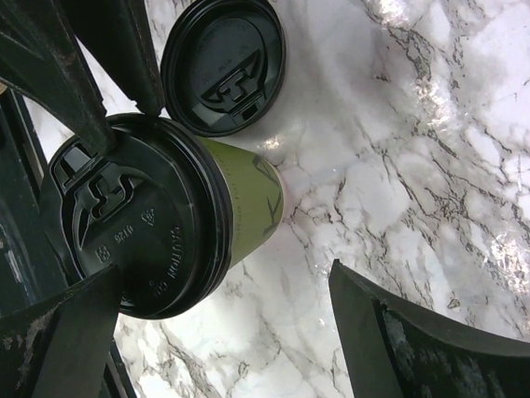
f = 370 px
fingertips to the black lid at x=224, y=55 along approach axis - 15.9 centimeters.
